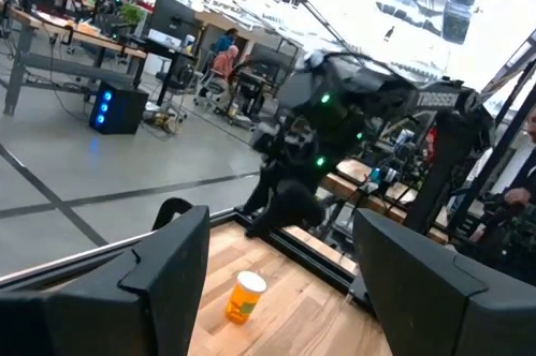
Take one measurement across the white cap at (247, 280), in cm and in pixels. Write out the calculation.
Real size ≈ 4.6 cm
Edges: (237, 275), (265, 289)
Size in pixels = √((265 − 237)² + (289 − 275)²) = 31 px
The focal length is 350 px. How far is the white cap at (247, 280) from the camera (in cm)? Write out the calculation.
Depth = focal length × real size ÷ size in pixels = 350 × 4.6 ÷ 31 = 51.9 cm
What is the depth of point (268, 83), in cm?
503.5
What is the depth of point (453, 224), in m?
1.530
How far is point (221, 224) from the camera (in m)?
0.806
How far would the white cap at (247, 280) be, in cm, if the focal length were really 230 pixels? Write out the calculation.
Depth = focal length × real size ÷ size in pixels = 230 × 4.6 ÷ 31 = 34.1 cm
